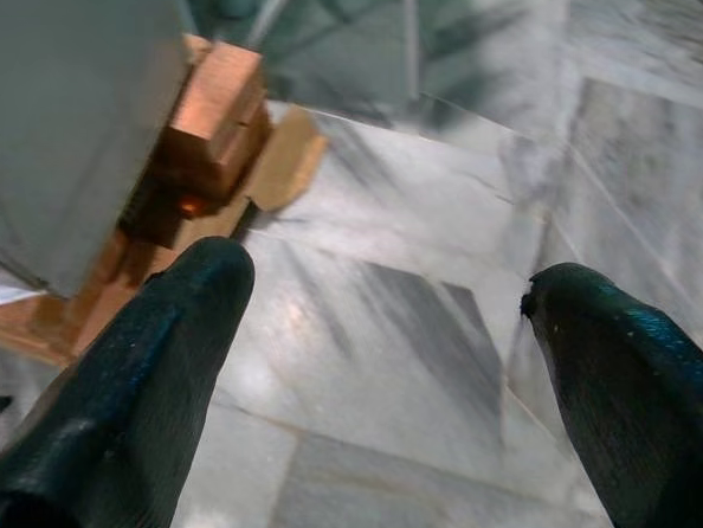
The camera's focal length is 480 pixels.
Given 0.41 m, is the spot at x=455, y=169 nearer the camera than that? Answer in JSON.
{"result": false}
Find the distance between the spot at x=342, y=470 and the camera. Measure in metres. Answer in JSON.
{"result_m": 0.730}
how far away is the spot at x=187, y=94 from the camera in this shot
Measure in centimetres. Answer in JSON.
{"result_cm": 73.7}
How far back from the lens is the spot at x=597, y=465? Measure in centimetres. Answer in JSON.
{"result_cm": 8.0}
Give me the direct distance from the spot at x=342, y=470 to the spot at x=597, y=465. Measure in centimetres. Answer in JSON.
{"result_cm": 71.0}
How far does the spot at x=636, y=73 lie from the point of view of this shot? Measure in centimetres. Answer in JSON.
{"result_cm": 107.7}
